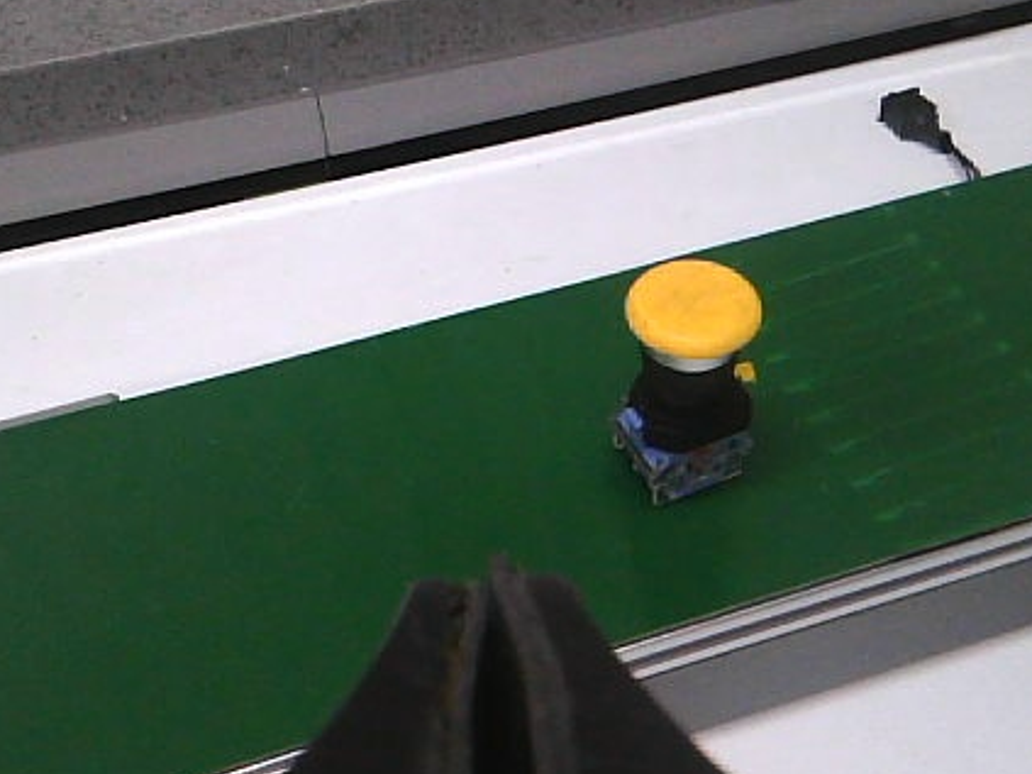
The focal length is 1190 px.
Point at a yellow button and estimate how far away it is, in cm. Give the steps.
Pixel: (691, 308)
Edge pixels: (625, 308), (759, 308)
Size in pixels = 759 - 625 = 134 px
Actual size ≈ 3.6 cm
Depth = focal length * actual size / size in pixels = 1190 * 3.6 / 134 = 32.0 cm
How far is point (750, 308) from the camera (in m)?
0.327
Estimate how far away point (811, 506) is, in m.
0.377
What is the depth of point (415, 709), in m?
0.091
